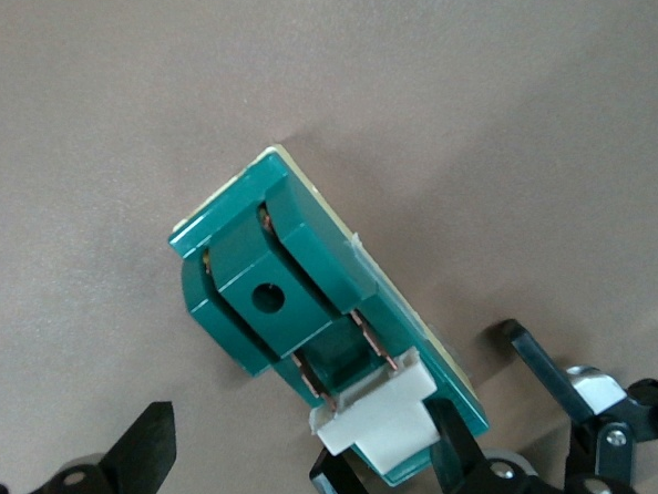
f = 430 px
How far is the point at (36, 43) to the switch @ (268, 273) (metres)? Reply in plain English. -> Taking depth into account, the point at (36, 43) and the switch @ (268, 273) are 0.109 metres apart.
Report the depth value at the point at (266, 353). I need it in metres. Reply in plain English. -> From where the picture was taken, the point at (266, 353) is about 0.118 metres away.
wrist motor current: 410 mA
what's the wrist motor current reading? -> The wrist motor current is 410 mA.
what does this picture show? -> A green knife switch with a white handle on a plain grey-brown surface, with black gripper parts around the lower part of the frame.
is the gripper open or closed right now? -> It looks open, with black fingers spread apart along the lower edge of the frame.
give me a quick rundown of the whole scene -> A teal-green knife switch with copper-coloured blades and a white handle sits at an angle on a plain grey-brown surface. Black gripper parts with metal bolts come in from the bottom and right, some of them right by the white handle. Nothing else is on the surface.
